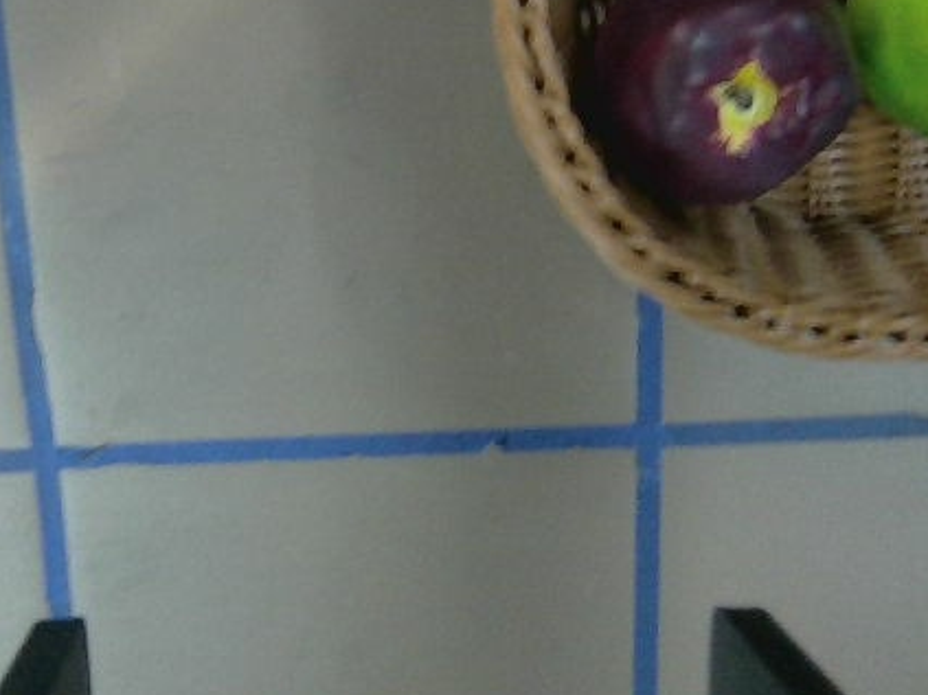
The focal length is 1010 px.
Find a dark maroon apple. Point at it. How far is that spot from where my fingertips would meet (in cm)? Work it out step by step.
Where the fingertips would meet: at (395, 643), depth: about 16.0 cm
Dark maroon apple: at (725, 71), depth: about 28.9 cm
Ahead = object depth - fingertip depth = 28.9 - 16.0 = 12.9 cm
Right of the fingertips: about 10.3 cm
Down from the fingertips: about -11.5 cm
Distance = sqrt(ahead^2 + right^2 + down^2) = sqrt(12.9^2 + 10.3^2 + (-11.5)^2) = 20.1 cm
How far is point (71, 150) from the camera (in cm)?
37.3
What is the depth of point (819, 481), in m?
0.394
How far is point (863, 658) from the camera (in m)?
0.410
